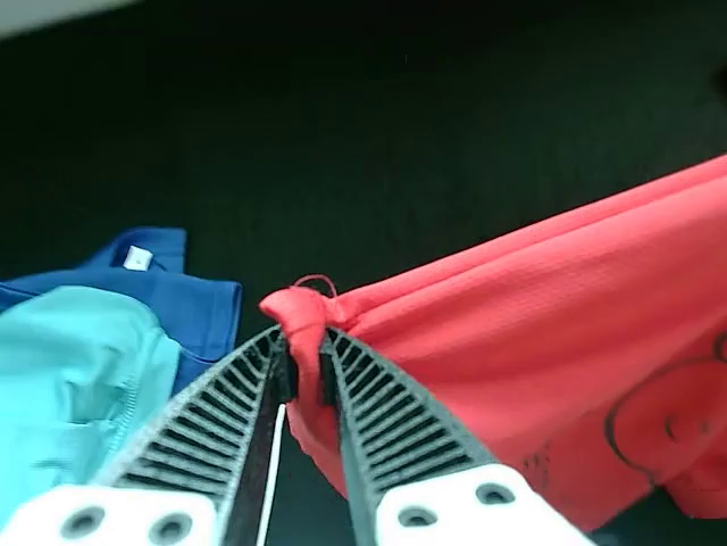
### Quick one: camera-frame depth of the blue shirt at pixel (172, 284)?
38.4 cm.

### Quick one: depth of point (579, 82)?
40.7 cm.

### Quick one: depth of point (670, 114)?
38.8 cm.

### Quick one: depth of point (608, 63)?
41.0 cm.

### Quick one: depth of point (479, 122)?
40.7 cm.

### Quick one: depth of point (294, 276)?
38.5 cm.

